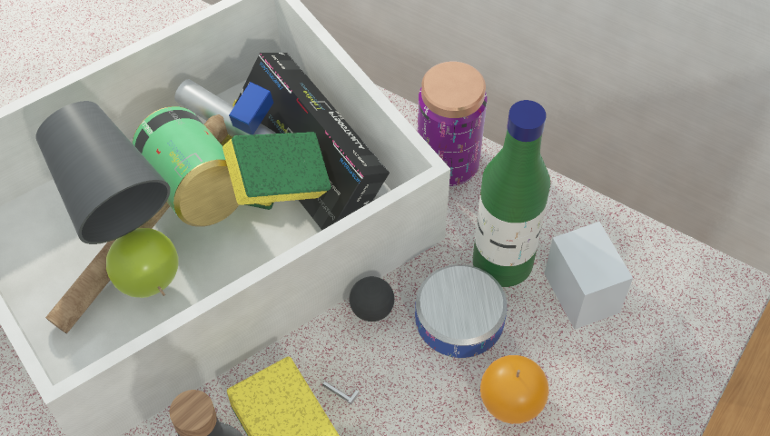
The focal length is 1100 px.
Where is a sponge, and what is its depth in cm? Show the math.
Pixel: (276, 167)
Opposite edges: (229, 171), (323, 162)
Span in pixels = √((323 − 229)² + (171 − 162)²) = 94 px
Actual span ≈ 9.3 cm
Depth = focal length × actual span ÷ span in pixels = 1100 × 9.3 ÷ 94 = 108.8 cm
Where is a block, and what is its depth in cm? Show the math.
Pixel: (251, 108)
Opposite edges: (238, 128), (264, 88)
Span in pixels = √((264 − 238)² + (128 − 88)²) = 48 px
Actual span ≈ 4.6 cm
Depth = focal length × actual span ÷ span in pixels = 1100 × 4.6 ÷ 48 = 105.4 cm
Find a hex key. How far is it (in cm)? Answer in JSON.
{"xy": [341, 393], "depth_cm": 99.9}
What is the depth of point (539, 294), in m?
1.059
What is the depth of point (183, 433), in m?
0.747
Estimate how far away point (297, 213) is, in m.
1.108
